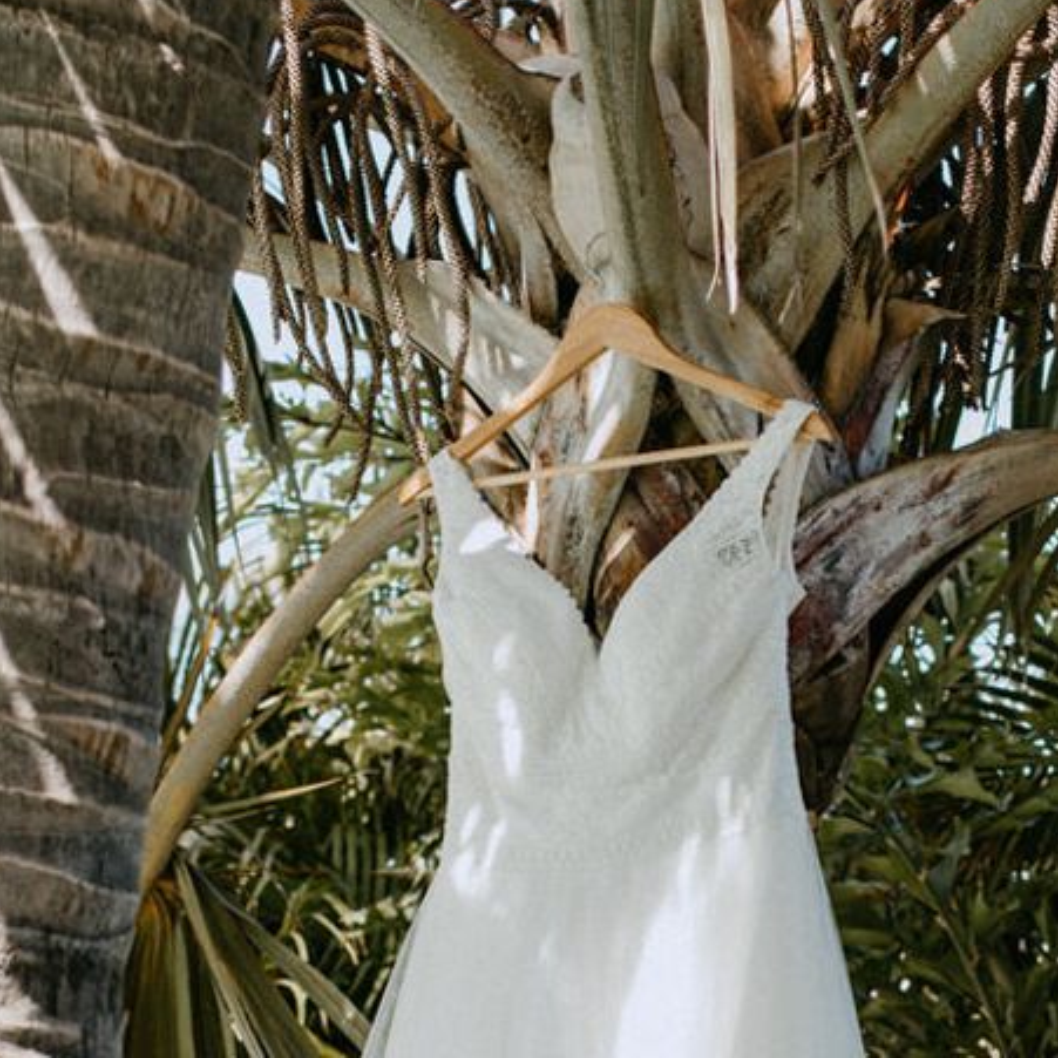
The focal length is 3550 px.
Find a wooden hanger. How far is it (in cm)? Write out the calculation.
Location: (575, 360)
Opposite edges: (397, 491), (824, 416)
Size in the image = √((824 − 397)² + (491 − 416)²) = 434 px
Actual size ≈ 43.0 cm
Depth = focal length × actual size ÷ size in the image = 3550 × 43.0 ÷ 434 = 351.7 cm
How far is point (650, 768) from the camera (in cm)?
361.8
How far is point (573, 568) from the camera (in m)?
3.699
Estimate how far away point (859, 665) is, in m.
3.681
